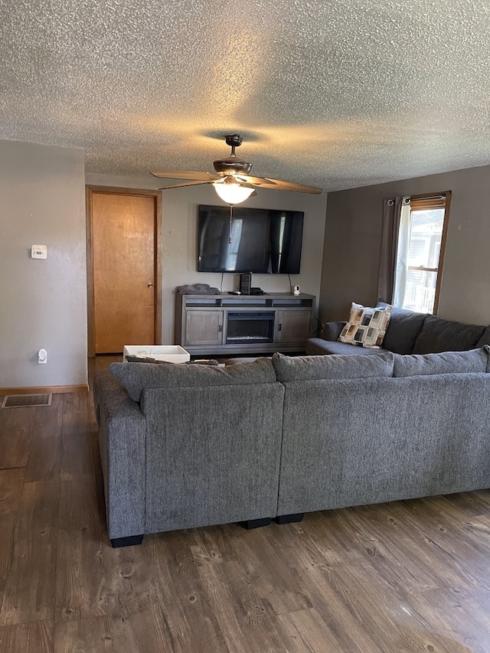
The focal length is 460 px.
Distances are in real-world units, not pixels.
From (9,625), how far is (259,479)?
1214 millimetres

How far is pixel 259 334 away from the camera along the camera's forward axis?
6.19 meters

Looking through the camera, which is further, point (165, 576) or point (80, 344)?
point (80, 344)

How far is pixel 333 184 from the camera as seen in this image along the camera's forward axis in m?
5.76

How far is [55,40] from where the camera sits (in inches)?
72.9

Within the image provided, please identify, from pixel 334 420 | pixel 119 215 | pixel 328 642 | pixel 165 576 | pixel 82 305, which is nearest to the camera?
pixel 328 642

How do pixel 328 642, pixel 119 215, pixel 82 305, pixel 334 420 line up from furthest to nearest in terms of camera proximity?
pixel 119 215
pixel 82 305
pixel 334 420
pixel 328 642

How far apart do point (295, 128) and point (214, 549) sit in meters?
2.59

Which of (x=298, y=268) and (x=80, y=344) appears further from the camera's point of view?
(x=298, y=268)

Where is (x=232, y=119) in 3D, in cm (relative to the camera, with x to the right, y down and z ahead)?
(-8, -130, 291)

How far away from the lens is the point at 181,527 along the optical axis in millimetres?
2324

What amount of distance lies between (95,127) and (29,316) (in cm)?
183

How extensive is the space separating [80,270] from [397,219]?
10.9ft

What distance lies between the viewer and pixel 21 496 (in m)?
2.63

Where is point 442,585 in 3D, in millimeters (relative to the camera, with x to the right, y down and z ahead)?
(900, 1177, 2107)

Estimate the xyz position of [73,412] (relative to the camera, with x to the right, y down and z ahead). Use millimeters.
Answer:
(-1449, 726, 3922)

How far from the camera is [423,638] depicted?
1.80 metres

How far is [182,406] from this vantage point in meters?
2.23

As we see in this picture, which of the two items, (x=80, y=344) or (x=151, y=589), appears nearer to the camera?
(x=151, y=589)

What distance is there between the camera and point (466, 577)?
7.10ft

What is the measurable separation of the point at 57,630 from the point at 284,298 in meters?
4.89

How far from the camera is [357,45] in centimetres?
182

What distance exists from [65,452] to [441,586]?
2.41 metres
